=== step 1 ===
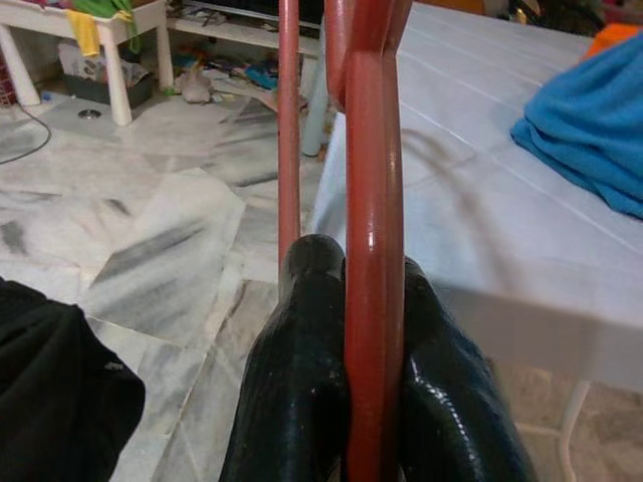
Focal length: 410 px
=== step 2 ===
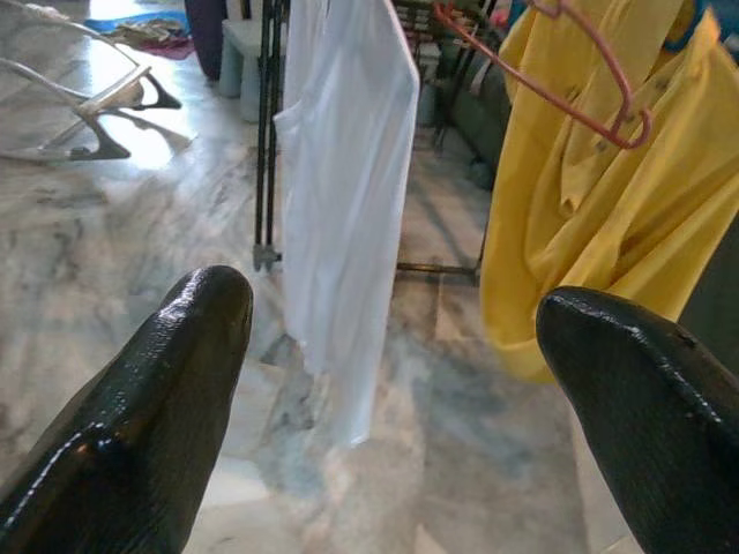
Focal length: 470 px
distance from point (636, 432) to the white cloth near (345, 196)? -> Straight line: 45.5 centimeters.
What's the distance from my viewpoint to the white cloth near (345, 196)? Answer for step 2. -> I'd say 50.5 centimeters.
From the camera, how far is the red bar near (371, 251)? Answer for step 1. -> Roughly 6.0 centimeters.
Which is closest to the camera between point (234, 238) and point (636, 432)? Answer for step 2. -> Going with point (636, 432).
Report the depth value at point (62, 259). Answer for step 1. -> 101.0 centimeters from the camera.
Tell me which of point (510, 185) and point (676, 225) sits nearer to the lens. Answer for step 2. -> Going with point (676, 225).
